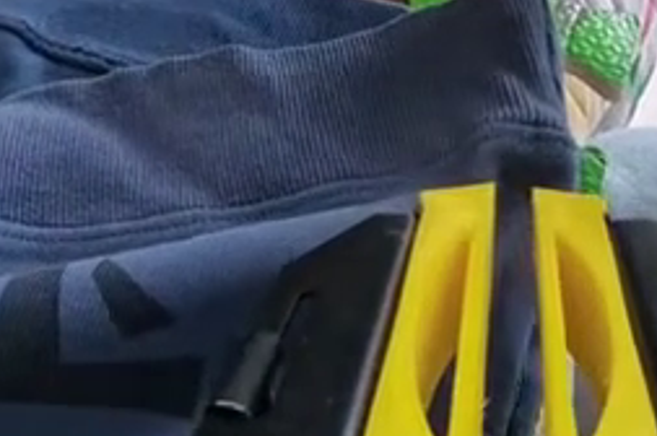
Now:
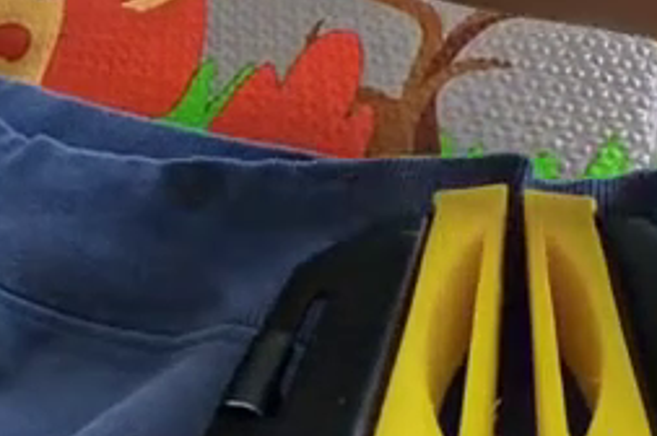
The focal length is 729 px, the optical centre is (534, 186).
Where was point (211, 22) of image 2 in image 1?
out of view
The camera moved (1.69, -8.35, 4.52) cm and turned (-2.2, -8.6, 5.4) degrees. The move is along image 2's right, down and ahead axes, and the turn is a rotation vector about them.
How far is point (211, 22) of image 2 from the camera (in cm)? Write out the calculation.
Same point in image 1: out of view, so can't triangulate
Depth by eye ≈ 30.9 cm
